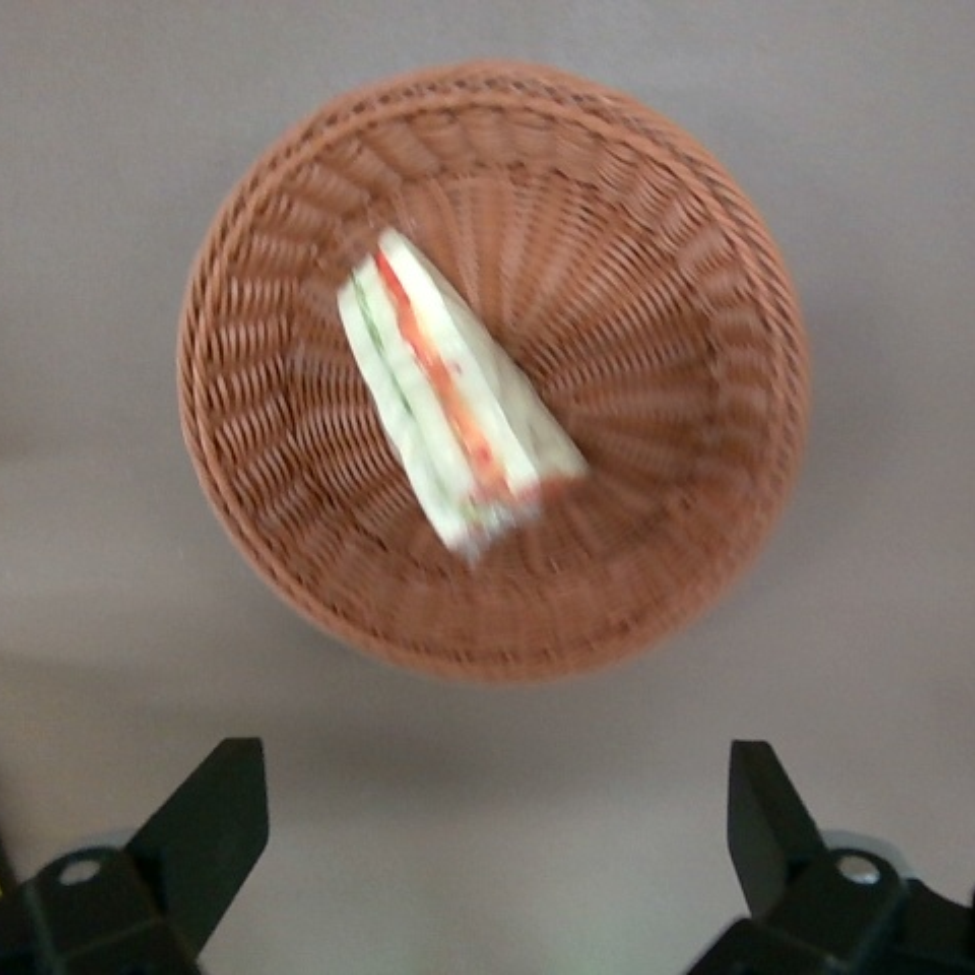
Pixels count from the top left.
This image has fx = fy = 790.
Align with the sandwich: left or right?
left
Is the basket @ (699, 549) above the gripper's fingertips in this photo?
yes
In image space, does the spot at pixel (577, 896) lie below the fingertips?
yes
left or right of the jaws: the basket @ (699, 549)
right
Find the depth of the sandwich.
0.319 metres
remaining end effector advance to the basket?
0.245 metres
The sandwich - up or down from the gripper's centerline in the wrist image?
up
